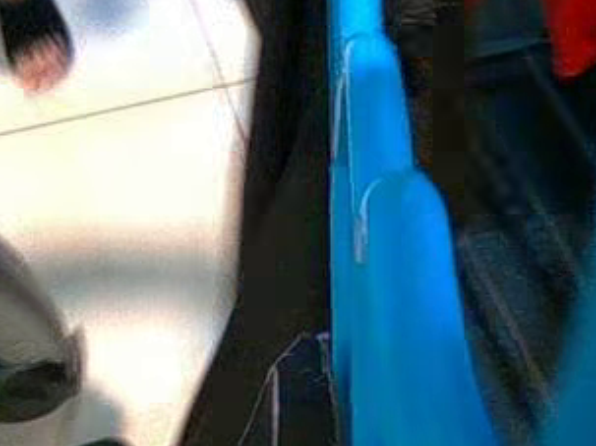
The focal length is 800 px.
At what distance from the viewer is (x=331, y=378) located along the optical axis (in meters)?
0.08

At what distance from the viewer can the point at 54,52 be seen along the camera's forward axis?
46.17 inches

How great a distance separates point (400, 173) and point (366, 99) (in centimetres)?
1.6

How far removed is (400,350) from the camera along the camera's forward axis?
0.208 feet

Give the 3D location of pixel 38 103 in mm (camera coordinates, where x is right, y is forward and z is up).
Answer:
(-398, 1187, 184)

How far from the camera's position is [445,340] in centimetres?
6.4

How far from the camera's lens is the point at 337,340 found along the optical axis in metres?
0.09

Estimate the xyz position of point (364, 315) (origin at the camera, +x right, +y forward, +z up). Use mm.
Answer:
(6, 69, -8)

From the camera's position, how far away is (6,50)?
117.3cm

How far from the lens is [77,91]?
1.21 meters

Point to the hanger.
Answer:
(384, 344)

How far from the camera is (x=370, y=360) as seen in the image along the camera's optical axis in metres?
0.07
